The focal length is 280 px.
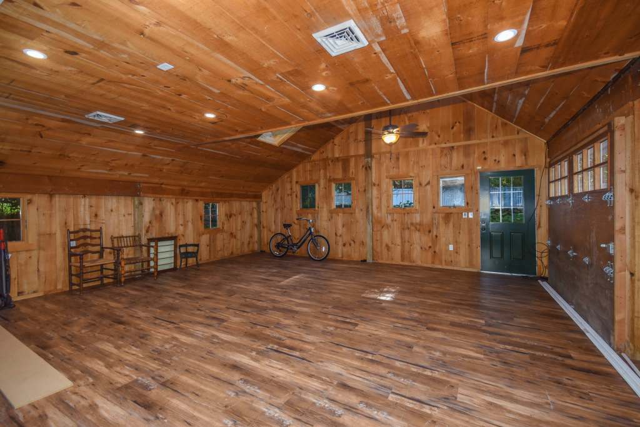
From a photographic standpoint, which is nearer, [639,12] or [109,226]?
[639,12]

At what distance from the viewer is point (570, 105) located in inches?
128

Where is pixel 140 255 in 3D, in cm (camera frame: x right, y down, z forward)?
(-370, 86, 584)

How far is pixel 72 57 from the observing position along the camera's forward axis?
7.34 ft

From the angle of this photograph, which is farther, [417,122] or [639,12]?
[417,122]

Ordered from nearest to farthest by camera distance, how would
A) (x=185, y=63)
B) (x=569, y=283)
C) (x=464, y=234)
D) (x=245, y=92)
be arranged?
(x=185, y=63)
(x=245, y=92)
(x=569, y=283)
(x=464, y=234)

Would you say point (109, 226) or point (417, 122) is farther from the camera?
point (417, 122)

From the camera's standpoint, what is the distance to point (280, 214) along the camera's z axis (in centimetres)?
845

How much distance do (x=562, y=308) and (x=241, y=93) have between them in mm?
4735

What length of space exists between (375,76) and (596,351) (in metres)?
3.20

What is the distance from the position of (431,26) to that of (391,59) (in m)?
0.43

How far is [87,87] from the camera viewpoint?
2.72 m

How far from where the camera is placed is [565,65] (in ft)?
7.62

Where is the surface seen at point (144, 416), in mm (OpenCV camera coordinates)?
(-1127, 1306, 1824)

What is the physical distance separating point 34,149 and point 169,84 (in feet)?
8.62

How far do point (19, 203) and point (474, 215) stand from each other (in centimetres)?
797

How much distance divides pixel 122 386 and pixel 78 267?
3.74 m

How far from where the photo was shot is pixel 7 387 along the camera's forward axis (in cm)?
213

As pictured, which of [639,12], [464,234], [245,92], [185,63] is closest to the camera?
[639,12]

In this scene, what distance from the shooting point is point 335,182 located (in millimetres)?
7594

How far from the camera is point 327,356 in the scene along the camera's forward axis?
8.42ft

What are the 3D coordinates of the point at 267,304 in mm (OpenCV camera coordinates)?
(-740, 1279, 3977)

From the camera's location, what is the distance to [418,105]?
6.35m
